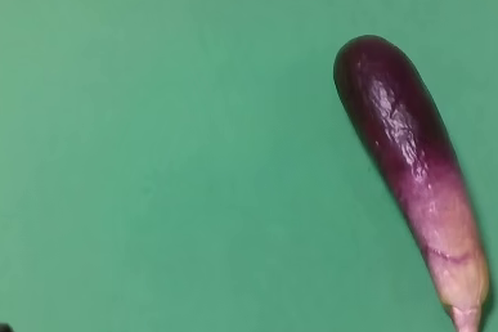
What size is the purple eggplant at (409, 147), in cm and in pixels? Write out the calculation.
Actual size ~ 12.4 cm
Opposite edges: (357, 39), (484, 299)
Size in the image = sqrt((484 - 357)**2 + (299 - 39)**2) = 289 px
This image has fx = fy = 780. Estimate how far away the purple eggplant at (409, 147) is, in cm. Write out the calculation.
Depth = focal length * actual size / size in the image = 780 * 12.4 / 289 = 33.5 cm
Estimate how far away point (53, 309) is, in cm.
32.5
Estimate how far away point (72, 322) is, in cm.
32.2
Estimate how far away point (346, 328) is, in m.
0.318
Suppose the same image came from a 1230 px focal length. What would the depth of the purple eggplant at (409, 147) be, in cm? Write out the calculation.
Depth = focal length * actual size / size in the image = 1230 * 12.4 / 289 = 52.8 cm
